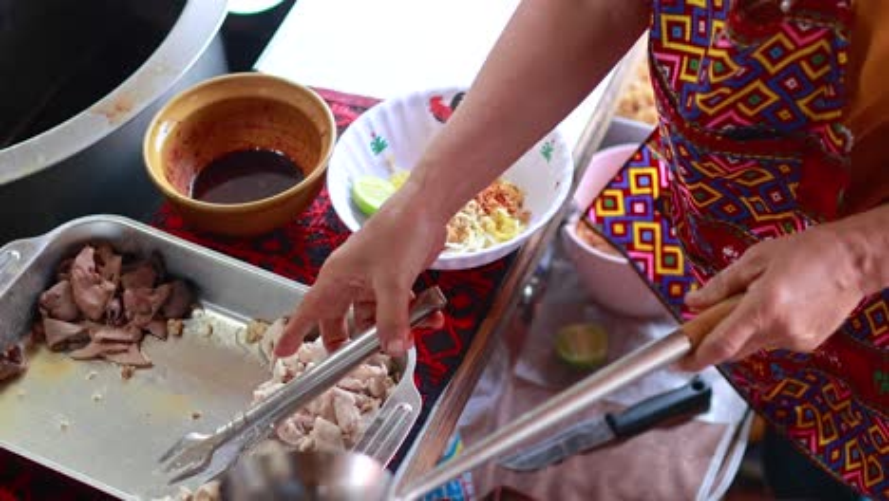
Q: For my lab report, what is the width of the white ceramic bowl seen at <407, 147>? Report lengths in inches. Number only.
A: 6.9
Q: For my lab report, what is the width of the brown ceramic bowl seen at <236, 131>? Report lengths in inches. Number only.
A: 5.5
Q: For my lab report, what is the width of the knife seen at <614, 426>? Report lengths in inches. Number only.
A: 1.0
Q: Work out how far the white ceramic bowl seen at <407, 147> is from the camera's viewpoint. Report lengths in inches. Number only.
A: 44.4
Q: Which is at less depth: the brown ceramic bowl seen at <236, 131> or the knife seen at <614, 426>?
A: brown ceramic bowl
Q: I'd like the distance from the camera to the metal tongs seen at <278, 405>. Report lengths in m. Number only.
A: 0.917
